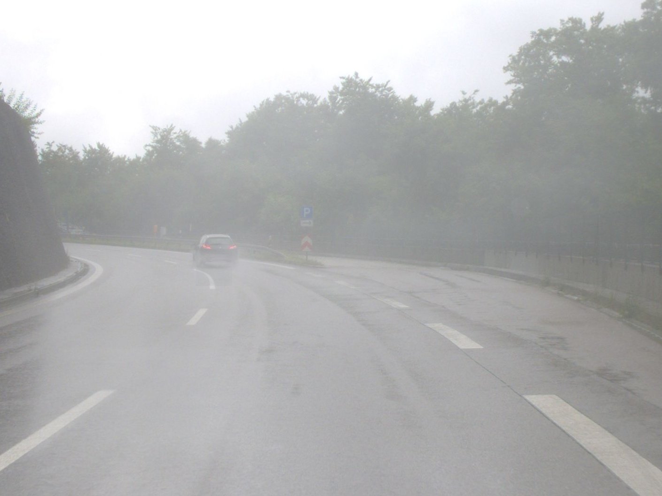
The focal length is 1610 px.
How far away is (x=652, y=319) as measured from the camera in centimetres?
2712

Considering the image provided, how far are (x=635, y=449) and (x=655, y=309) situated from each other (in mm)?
17624

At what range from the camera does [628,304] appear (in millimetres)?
32241

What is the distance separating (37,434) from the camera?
39.2ft

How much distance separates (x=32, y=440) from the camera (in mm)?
11702

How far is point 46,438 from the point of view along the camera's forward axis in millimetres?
11706

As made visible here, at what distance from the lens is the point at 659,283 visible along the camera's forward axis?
33406mm

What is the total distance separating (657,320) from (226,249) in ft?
155

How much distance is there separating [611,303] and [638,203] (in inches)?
850

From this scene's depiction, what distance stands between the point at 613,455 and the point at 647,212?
149ft

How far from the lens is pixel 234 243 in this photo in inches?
2864

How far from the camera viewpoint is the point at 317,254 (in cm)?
7367

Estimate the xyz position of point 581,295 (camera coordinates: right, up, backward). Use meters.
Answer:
(6.28, -1.18, -40.34)

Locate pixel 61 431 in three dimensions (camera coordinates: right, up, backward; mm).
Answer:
(-2029, -1376, -12168)

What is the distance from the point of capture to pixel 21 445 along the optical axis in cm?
1114

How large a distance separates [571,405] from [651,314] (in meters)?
14.8

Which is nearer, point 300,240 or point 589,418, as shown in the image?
point 589,418

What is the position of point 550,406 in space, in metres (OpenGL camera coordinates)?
(1.92, -1.38, -14.09)

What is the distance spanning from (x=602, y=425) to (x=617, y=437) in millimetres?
949
